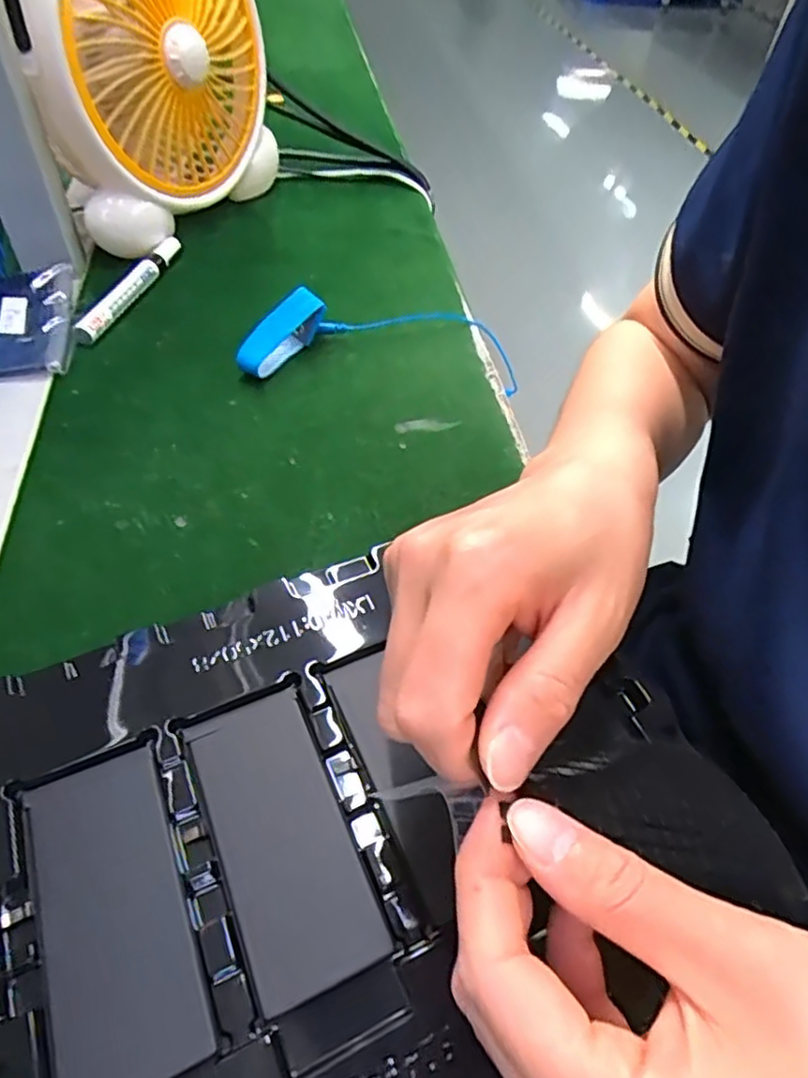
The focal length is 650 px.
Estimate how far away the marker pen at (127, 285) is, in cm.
49.3
